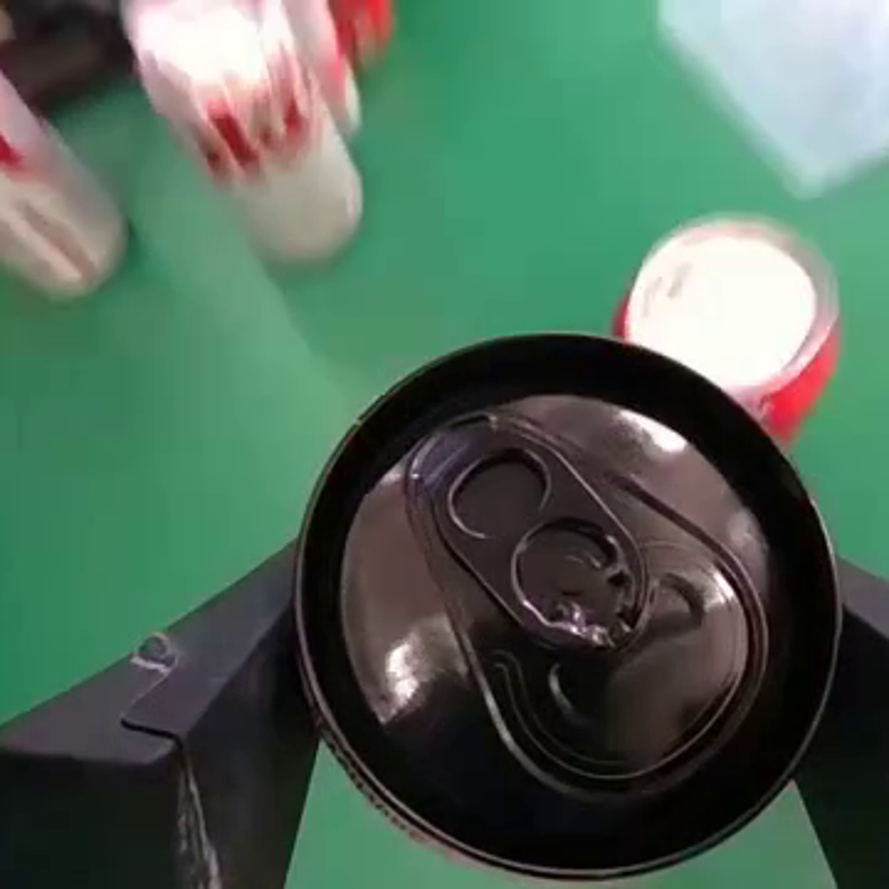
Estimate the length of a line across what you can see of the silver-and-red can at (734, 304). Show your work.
Physical span ≈ 6.1 cm
Edge pixels: (652, 252), (834, 367)
Span in the image = √((834 − 652)² + (367 − 252)²) = 215 px
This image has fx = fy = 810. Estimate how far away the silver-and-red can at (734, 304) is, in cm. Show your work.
Depth = focal length × physical span / span in the image = 810 × 6.1 / 215 = 23.0 cm
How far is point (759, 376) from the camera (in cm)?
21.9
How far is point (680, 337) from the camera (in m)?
0.226
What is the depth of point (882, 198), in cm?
37.0
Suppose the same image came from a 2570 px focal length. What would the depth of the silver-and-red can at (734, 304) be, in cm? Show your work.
Depth = focal length × physical span / span in the image = 2570 × 6.1 / 215 = 72.9 cm
